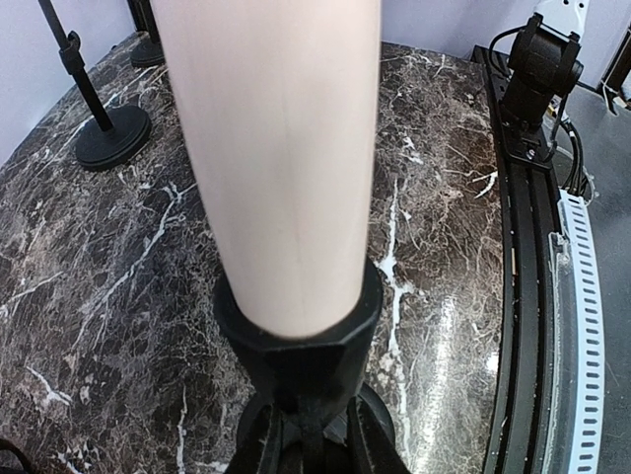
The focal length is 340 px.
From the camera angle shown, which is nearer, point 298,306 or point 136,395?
point 298,306

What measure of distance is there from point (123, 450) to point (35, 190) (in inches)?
13.88

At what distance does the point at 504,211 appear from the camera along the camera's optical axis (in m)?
0.314

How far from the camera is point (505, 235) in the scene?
0.300m

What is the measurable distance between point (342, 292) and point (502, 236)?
0.985 feet

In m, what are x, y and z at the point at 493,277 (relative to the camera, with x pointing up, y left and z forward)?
(-0.036, -0.170, 0.277)

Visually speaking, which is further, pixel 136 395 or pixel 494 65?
pixel 494 65

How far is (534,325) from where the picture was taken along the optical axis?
251mm

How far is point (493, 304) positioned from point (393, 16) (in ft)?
1.731

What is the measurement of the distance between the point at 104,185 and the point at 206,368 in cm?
25.1

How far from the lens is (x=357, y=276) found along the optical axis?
6.9cm

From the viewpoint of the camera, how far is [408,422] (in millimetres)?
219

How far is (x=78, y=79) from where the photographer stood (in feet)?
0.962

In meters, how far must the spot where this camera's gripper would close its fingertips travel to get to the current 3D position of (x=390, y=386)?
0.166

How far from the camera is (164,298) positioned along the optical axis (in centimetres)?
27.5

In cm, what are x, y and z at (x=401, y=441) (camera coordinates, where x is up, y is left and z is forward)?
(-14.9, -6.9, 21.2)

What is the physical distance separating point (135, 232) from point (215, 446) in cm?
21.5

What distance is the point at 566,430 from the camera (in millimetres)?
196

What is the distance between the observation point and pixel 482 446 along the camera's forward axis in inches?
8.01

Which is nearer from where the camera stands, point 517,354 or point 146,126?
point 517,354

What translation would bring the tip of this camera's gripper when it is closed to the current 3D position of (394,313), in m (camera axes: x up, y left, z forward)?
(-0.007, -0.069, 0.173)

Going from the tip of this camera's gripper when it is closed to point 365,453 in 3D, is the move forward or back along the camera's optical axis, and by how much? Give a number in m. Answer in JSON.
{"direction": "back", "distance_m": 0.028}

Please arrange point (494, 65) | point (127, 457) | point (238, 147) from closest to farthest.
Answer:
point (238, 147), point (127, 457), point (494, 65)

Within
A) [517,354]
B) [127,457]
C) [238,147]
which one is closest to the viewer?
[238,147]

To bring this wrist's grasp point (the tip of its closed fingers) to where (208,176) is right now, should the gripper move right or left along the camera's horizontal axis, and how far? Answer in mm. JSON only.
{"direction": "left", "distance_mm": 19}

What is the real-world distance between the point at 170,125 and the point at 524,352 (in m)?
0.461

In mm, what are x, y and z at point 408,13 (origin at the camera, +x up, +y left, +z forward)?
(407, -184, 502)
